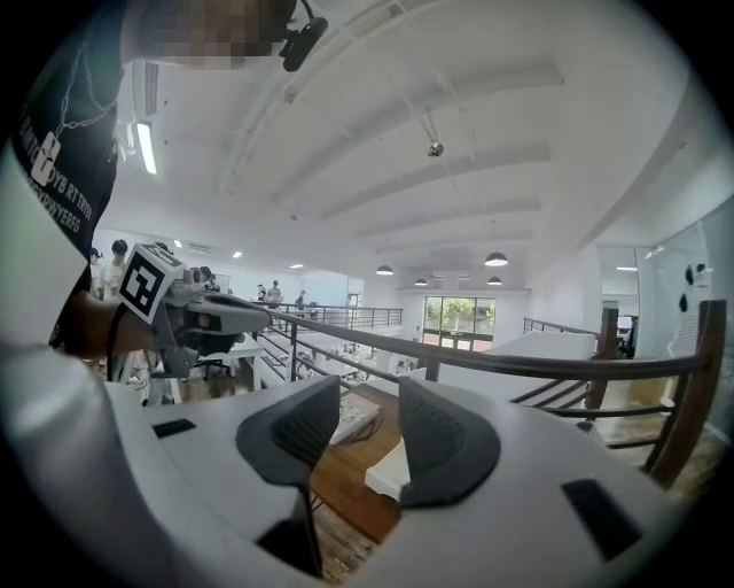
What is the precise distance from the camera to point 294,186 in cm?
338.7

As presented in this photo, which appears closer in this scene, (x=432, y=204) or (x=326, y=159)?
(x=326, y=159)

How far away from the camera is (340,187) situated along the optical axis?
3771mm

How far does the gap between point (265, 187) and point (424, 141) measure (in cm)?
361.1

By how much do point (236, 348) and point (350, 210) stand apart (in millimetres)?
4476

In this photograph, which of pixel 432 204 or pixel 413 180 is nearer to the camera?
pixel 413 180

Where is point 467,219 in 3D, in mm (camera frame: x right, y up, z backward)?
(2734, 1995, -4251)

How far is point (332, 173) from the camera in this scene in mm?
3278

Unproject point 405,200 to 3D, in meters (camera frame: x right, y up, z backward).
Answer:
(0.914, 2.301, -4.031)

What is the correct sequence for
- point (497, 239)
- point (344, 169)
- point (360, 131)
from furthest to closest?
point (497, 239), point (344, 169), point (360, 131)

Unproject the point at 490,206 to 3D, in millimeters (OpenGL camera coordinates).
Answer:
(3043, 2146, -3574)

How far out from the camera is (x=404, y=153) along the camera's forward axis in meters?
2.603

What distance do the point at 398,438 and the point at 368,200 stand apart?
14.639ft

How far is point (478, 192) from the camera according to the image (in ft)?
10.557

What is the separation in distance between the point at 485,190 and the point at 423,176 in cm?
144.6

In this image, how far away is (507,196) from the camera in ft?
10.050

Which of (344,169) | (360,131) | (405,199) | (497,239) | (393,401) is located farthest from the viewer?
(497,239)

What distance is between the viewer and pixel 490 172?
100.41 inches

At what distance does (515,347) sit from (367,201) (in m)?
4.161

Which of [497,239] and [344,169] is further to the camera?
[497,239]

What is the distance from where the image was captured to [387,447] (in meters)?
0.481

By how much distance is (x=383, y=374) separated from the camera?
102.1cm

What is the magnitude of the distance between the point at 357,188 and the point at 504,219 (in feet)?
13.054
